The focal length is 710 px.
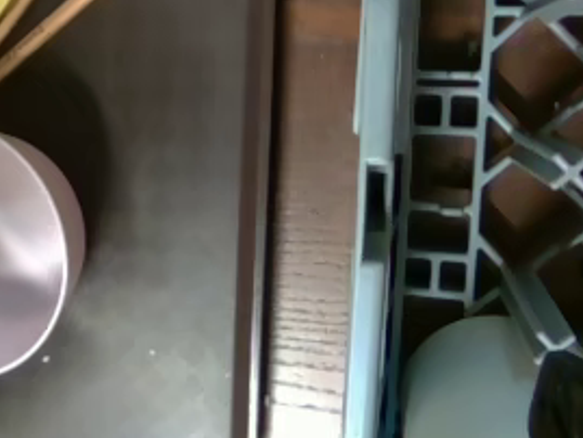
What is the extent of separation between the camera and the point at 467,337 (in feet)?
0.95

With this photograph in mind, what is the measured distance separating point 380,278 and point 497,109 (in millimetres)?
105

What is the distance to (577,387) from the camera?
91mm

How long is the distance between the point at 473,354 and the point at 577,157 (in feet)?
0.29

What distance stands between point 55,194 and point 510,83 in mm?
192

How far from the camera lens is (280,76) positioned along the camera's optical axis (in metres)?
0.31

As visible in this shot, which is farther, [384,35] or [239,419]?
[239,419]

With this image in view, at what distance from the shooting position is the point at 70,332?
347 mm

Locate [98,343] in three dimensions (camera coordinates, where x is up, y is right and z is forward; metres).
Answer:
(-0.062, -0.097, 0.346)

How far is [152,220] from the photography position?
329 mm

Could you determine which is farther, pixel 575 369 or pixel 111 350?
pixel 111 350

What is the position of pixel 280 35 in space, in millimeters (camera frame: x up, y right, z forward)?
(80, -5, 305)

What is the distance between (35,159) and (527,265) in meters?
0.21

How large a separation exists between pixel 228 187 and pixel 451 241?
98mm

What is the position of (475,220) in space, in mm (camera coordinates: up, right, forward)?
(0, 71, 295)

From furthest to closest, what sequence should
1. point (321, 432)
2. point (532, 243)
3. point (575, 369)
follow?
1. point (321, 432)
2. point (532, 243)
3. point (575, 369)

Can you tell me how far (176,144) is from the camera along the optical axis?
32.0cm

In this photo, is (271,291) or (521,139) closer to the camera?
(521,139)

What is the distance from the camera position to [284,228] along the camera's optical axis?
1.052 feet

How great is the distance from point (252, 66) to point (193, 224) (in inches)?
3.06

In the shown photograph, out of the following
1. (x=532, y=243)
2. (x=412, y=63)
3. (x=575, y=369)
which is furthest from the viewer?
(x=532, y=243)

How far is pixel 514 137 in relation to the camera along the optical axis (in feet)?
0.94

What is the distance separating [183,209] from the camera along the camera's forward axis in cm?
32.6
